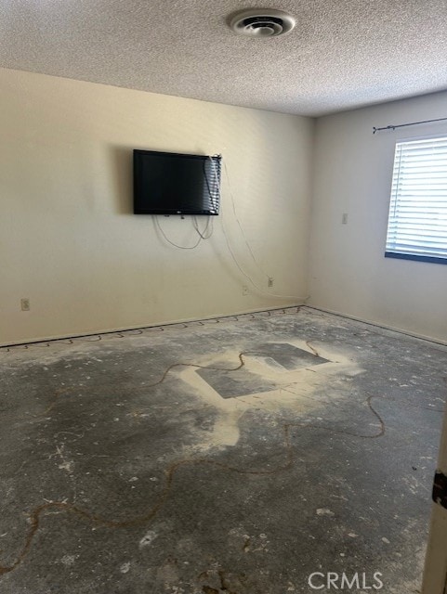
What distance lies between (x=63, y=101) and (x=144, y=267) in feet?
5.70

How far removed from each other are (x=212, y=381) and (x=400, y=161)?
3.14 metres

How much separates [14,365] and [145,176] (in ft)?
7.08

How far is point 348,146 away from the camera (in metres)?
5.04

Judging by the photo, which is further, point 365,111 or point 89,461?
point 365,111

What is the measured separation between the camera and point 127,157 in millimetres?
4270

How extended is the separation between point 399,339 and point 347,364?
106 cm

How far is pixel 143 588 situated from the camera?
145 centimetres

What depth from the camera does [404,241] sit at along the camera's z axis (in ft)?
14.9

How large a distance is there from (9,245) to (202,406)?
2.39m

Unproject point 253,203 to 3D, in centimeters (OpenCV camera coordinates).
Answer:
(36, -114, 518)

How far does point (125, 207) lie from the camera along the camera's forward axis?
4.34 meters

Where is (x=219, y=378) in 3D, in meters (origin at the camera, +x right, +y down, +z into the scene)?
(-0.03, 0.62, 3.25)

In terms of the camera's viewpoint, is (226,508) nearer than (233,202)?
Yes

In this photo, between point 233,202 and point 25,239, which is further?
point 233,202

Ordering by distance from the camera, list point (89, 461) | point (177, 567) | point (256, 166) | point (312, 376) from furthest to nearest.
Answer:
point (256, 166), point (312, 376), point (89, 461), point (177, 567)

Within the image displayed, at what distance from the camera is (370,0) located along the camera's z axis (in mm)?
2301

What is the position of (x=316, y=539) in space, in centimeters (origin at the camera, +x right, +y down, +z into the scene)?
(37, 96, 168)

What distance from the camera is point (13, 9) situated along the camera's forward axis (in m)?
2.44

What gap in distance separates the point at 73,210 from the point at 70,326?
1.14 m

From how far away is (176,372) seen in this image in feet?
11.0

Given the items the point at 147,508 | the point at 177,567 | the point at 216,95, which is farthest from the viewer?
the point at 216,95

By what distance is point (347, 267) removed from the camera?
17.1 feet
